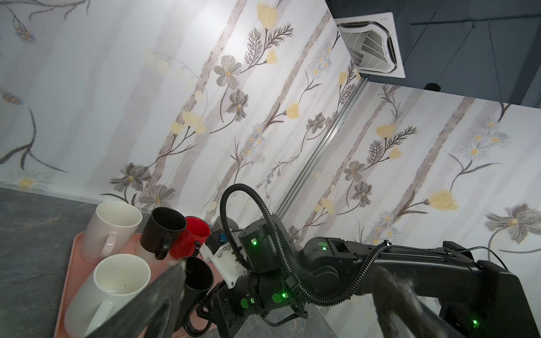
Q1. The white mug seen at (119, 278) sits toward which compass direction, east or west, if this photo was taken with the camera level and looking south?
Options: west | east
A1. east

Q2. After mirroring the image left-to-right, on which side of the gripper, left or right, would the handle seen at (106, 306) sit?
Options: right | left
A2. right

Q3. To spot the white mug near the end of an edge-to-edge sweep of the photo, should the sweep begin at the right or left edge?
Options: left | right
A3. right

